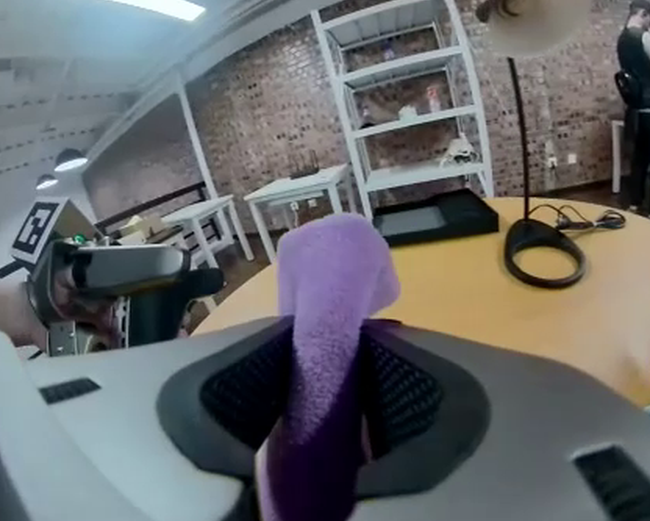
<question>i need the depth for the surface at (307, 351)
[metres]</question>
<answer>0.097 metres</answer>
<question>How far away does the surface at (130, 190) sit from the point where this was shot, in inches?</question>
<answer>148.9 inches</answer>
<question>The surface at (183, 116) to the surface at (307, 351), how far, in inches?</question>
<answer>148.3 inches</answer>
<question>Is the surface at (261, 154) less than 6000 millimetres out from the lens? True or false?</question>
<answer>true</answer>
